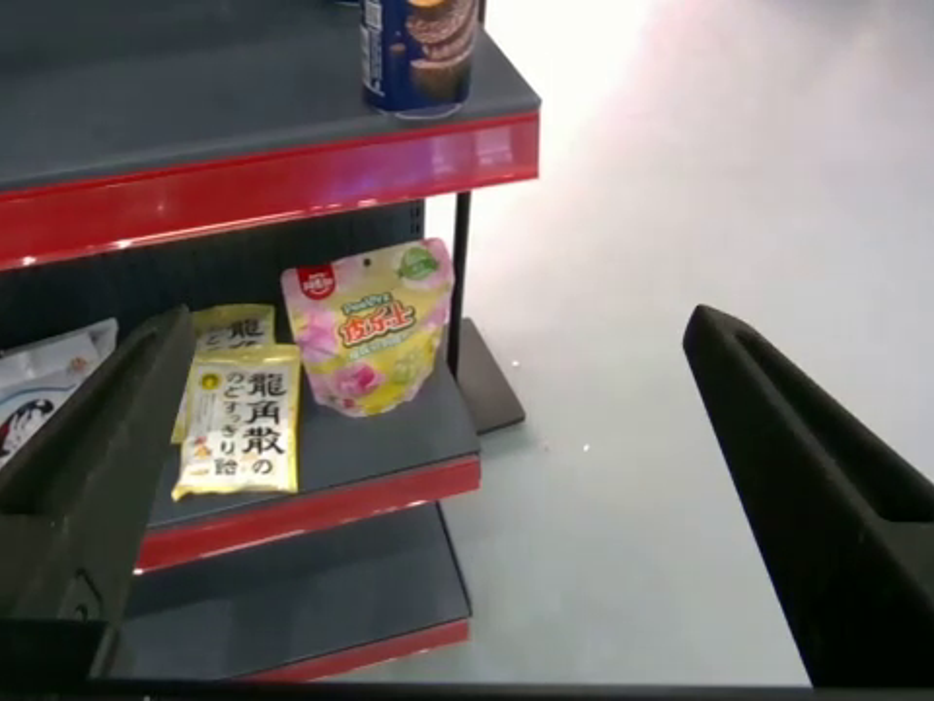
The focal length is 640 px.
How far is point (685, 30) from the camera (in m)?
2.353
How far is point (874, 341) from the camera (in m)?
1.552
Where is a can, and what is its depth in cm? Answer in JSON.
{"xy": [421, 32], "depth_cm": 34.6}
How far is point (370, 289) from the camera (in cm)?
65.3
